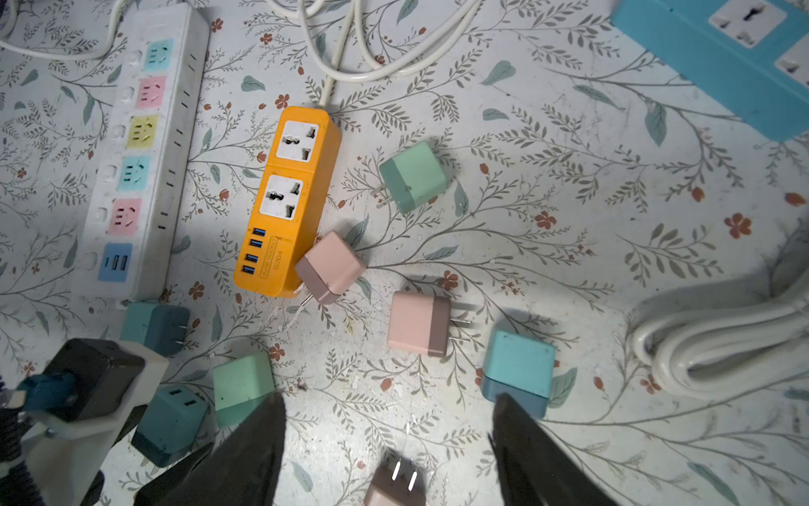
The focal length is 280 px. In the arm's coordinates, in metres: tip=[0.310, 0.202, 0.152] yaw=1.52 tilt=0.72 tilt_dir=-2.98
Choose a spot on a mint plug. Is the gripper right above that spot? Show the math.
Mint plug: pixel (413, 174)
Where the gripper would land: (424, 359)
Error right in the picture ≈ -0.004 m
Error up in the picture ≈ 0.136 m
Picture right, in the arm's axes = (cos(yaw), sin(yaw)) = (cos(1.52), sin(1.52)) = (0.051, 0.999)
Picture up, in the arm's axes = (-sin(yaw), cos(yaw)) = (-0.999, 0.051)
Move = error right * picture right + error up * picture up = -0.004 * (0.051, 0.999) + 0.136 * (-0.999, 0.051) = (-0.136, 0.003) m
Target = tip + move = (0.310, 0.202) + (-0.136, 0.003) = (0.174, 0.205) m
Distance to move = sqrt((-0.136)^2 + 0.003^2) = 0.136 m
Lined up (within 0.02 m)? 0.136 >= 0.02, so no
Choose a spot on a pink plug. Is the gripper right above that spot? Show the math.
Pink plug: pixel (418, 322)
Where the gripper would land: (424, 359)
Error right in the picture ≈ -0.001 m
Error up in the picture ≈ 0.027 m
Picture right, in the arm's axes = (cos(yaw), sin(yaw)) = (cos(1.52), sin(1.52)) = (0.051, 0.999)
Picture up, in the arm's axes = (-sin(yaw), cos(yaw)) = (-0.999, 0.051)
Move = error right * picture right + error up * picture up = -0.001 * (0.051, 0.999) + 0.027 * (-0.999, 0.051) = (-0.027, 0.000) m
Target = tip + move = (0.310, 0.202) + (-0.027, 0.000) = (0.283, 0.202) m
Distance to move = sqrt((-0.027)^2 + 0.000^2) = 0.027 m
Lined up (within 0.02 m)? 0.027 >= 0.02, so no
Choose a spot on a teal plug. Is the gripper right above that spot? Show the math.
Teal plug: pixel (518, 367)
Where the gripper would land: (424, 359)
Error right in the picture ≈ 0.066 m
Error up in the picture ≈ -0.001 m
Picture right, in the arm's axes = (cos(yaw), sin(yaw)) = (cos(1.52), sin(1.52)) = (0.051, 0.999)
Picture up, in the arm's axes = (-sin(yaw), cos(yaw)) = (-0.999, 0.051)
Move = error right * picture right + error up * picture up = 0.066 * (0.051, 0.999) + (-0.001) * (-0.999, 0.051) = (0.004, 0.066) m
Target = tip + move = (0.310, 0.202) + (0.004, 0.066) = (0.314, 0.268) m
Distance to move = sqrt(0.004^2 + 0.066^2) = 0.066 m
Lined up (within 0.02 m)? 0.066 >= 0.02, so no
